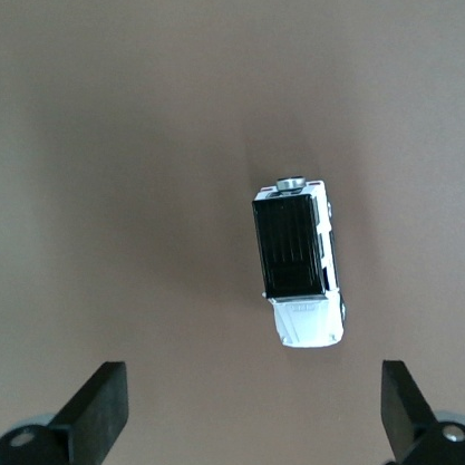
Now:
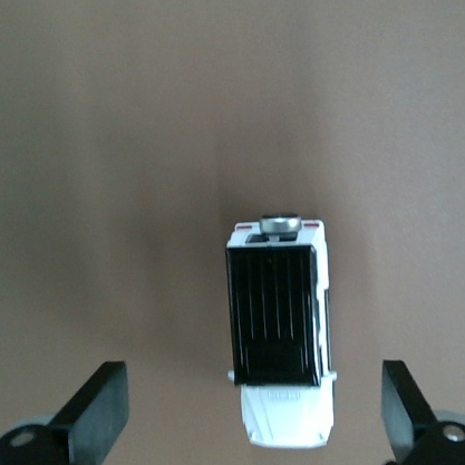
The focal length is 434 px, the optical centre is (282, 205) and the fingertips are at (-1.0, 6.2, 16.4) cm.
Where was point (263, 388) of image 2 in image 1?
[288, 302]
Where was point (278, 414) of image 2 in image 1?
[300, 321]
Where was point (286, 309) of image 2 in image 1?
[296, 240]
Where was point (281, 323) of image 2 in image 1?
[293, 250]
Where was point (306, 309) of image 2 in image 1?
[309, 239]
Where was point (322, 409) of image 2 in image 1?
[332, 316]
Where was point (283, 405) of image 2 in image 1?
[303, 314]
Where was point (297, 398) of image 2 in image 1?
[312, 309]
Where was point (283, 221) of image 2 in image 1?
[292, 181]
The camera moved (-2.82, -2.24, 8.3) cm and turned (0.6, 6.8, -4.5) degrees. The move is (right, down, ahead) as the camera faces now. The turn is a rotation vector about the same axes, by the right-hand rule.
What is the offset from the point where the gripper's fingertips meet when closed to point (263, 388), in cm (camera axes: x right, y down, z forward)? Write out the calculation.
Match in image 1: (288, 302)
Lens distortion: small
Without the rotation = (288, 302) rotated by (-0.6, -6.8, 4.5) degrees = (228, 306)
Shift in y = 306 - 388 = -82 px
Pixels from centre = 306 - 205 = 101 px
Depth = (focal length * move down - pixels from centre * move ahead) / shift = (434 * (-2.24) - 101 * 8.3) / (-82) = (-972.16 - 838.3) / (-82) = -1810.46 / (-82) = 22.1 cm
Right of the camera = (x - centre x) * depth / focal length = (263 - 282) * 22.1 / 434 = -1.0 cm
Down from the camera = (y - centre y) * depth / focal length = (388 - 205) * 22.1 / 434 = 9.3 cm
From the fingertips = (right, down, depth) - fingertips = (-1.0, 9.3, 22.1) - (-1.0, 6.2, 16.4) = (0.0, 3.1, 5.7) cm
Would the fingertips close on that exact spot? no
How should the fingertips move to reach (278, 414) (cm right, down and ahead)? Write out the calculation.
Match in image 1: (300, 321)
Lens distortion: small
Without the rotation = (300, 321) rotated by (-0.6, -6.8, 4.5) degrees = (239, 325)
Shift in y = 325 - 414 = -89 px
Pixels from centre = 325 - 205 = 120 px
Depth = (focal length * move down - pixels from centre * move ahead) / shift = (434 * (-2.24) - 120 * 8.3) / (-89) = (-972.16 - 996) / (-89) = -1968.16 / (-89) = 22.1 cm
Right of the camera = (x - centre x) * depth / focal length = (278 - 282) * 22.1 / 434 = -0.2 cm
Down from the camera = (y - centre y) * depth / focal length = (414 - 205) * 22.1 / 434 = 10.6 cm
From the fingertips = (right, down, depth) - fingertips = (-0.2, 10.6, 22.1) - (-1.0, 6.2, 16.4) = (0.8, 4.4, 5.7) cm
Would the fingertips close on that exact spot? no
